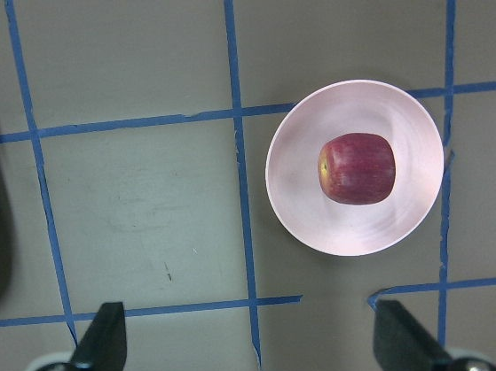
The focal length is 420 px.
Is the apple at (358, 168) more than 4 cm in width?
yes
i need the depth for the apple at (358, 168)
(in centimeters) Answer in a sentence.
Along the camera's viewing axis, the apple at (358, 168) is 40.7 cm out.
